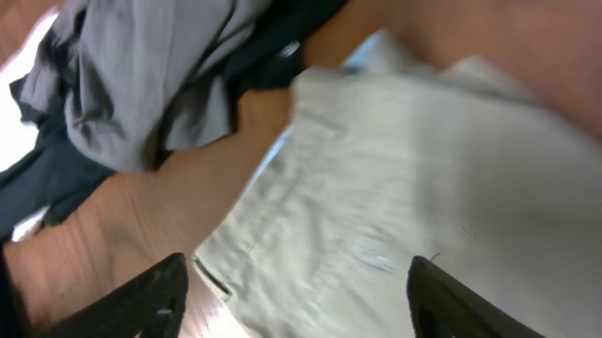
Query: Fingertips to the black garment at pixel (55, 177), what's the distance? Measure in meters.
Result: The straight-line distance between the gripper tips and the black garment at pixel (55, 177) is 0.415 metres.
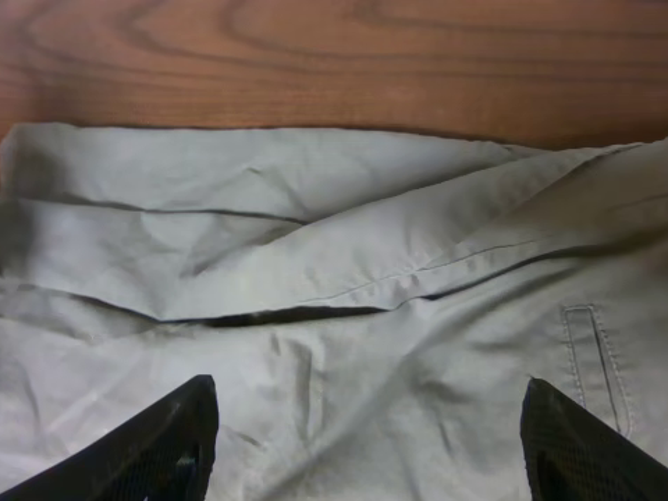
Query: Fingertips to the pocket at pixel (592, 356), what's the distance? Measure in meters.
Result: The straight-line distance between the gripper tips and the pocket at pixel (592, 356) is 0.173 metres.
